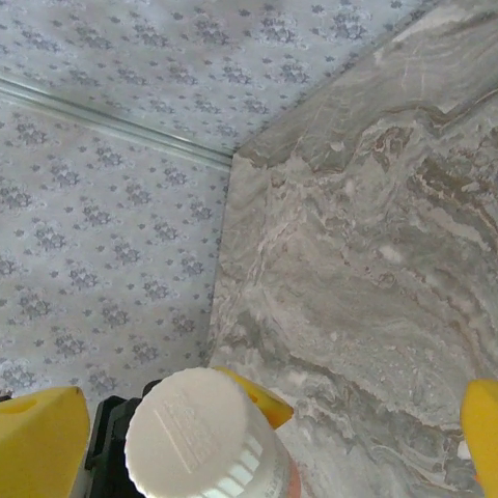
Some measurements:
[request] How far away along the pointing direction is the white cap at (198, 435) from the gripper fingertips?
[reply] 1.6 centimeters
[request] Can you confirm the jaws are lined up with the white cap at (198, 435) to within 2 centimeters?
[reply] no
